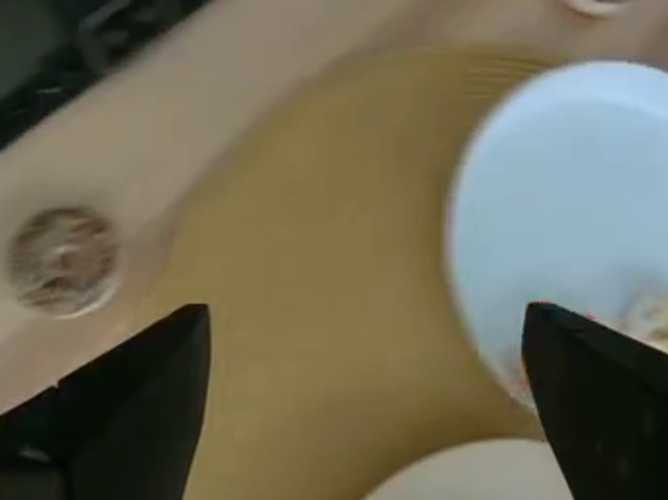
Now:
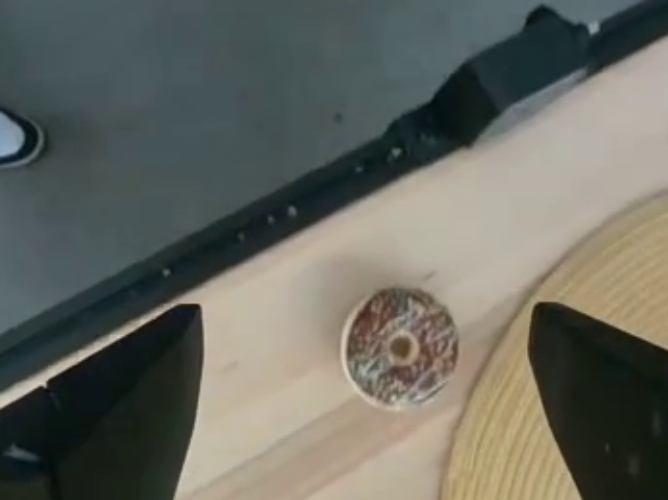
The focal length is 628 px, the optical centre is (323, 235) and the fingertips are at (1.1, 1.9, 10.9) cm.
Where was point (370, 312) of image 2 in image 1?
[25, 233]
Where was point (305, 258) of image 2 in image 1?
out of view
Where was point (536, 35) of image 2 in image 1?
out of view
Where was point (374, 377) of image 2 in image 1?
[34, 290]
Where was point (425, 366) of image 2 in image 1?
[83, 271]
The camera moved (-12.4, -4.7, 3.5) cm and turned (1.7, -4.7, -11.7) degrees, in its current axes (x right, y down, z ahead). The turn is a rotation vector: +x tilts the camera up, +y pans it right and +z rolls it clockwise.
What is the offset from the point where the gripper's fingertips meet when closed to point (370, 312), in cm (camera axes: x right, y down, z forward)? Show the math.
Match in image 1: (25, 233)
Lens distortion: small
Corrected for the turn = (25, 233) rotated by (-1.7, 4.7, 11.7) degrees = (90, 198)
Shift in x = 90 - 370 = -280 px
Pixels from centre = 90 - 323 = -233 px
Depth = (focal length * move right - pixels from centre * move ahead) / shift = (628 * (-12.4) - (-233) * 3.5) / (-280) = (-7787.2 - (-815.5)) / (-280) = -6971.7 / (-280) = 24.9 cm
Right of the camera = (x - centre x) * depth / focal length = (370 - 323) * 24.9 / 628 = 1.9 cm
Down from the camera = (y - centre y) * depth / focal length = (312 - 235) * 24.9 / 628 = 3.1 cm
From the fingertips = (right, down, depth) - fingertips = (1.9, 3.1, 24.9) - (1.1, 1.9, 10.9) = (0.8, 1.2, 14.0) cm
Would the fingertips close on that exact spot? no
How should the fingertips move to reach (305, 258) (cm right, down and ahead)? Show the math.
Match in image 1: out of view, so can't triangulate
Depth by eye: about 26.4 cm
Right of the camera = (x - centre x) * depth / focal length = (305 - 323) * 26.4 / 628 = -0.8 cm
Down from the camera = (y - centre y) * depth / focal length = (258 - 235) * 26.4 / 628 = 1.0 cm
From the fingertips = (right, down, depth) - fingertips = (-0.8, 1.0, 26.4) - (1.1, 1.9, 10.9) = (-1.9, -0.9, 15.5) cm
Would the fingertips close on that exact spot? no
